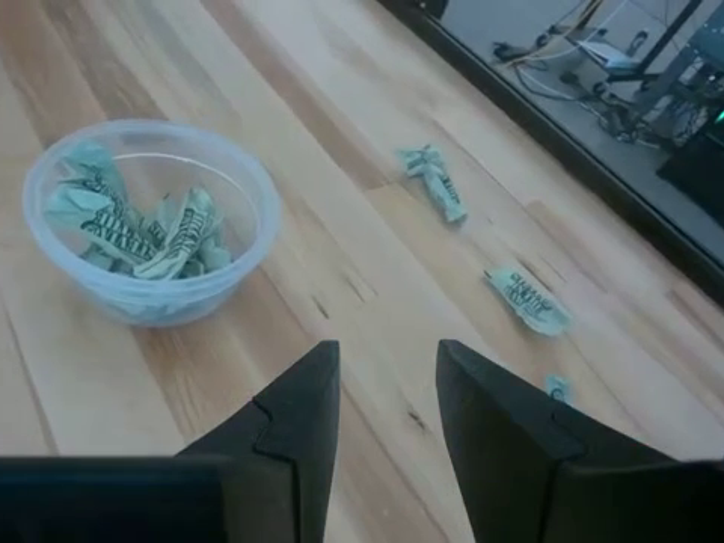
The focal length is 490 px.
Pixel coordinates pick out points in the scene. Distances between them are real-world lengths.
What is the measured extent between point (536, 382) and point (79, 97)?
1.120 ft

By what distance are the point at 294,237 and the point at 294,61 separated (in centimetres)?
21.1

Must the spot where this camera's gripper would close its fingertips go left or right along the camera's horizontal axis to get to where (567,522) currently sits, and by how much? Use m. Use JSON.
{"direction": "right", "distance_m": 0.018}

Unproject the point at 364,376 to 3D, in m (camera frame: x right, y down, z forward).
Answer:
(0.001, 0.055, 0.256)

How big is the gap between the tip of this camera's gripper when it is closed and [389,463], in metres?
0.141

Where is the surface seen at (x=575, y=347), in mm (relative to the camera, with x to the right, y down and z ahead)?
(137, 49, 320)

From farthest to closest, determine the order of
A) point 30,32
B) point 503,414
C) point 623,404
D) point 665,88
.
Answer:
point 665,88
point 30,32
point 623,404
point 503,414

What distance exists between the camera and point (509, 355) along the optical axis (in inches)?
11.73

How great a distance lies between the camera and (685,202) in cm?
229.2

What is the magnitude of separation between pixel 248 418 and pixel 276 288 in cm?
20.7

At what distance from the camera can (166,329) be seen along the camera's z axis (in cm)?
23.5

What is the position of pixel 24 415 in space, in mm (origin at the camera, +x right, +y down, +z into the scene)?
(-137, 58, 192)

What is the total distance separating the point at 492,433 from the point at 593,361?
0.899 ft

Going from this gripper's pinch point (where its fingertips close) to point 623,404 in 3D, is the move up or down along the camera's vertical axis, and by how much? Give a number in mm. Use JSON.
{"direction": "down", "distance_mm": 62}

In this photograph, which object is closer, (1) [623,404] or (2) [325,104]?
(1) [623,404]

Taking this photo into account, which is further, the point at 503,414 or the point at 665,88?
the point at 665,88

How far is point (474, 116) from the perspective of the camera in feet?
1.547

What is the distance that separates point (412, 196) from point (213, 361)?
195 mm

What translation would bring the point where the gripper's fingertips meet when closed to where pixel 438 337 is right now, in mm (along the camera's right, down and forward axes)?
(38, 19, 179)

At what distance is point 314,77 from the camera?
42.5cm

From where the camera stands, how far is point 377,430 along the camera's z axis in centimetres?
23.9

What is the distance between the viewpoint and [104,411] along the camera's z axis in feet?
0.665

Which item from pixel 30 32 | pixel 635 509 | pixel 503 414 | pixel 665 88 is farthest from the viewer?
pixel 665 88

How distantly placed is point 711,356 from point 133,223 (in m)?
0.389

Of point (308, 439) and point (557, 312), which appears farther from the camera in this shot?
point (557, 312)

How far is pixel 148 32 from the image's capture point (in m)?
0.387

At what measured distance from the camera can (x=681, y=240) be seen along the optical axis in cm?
42.2
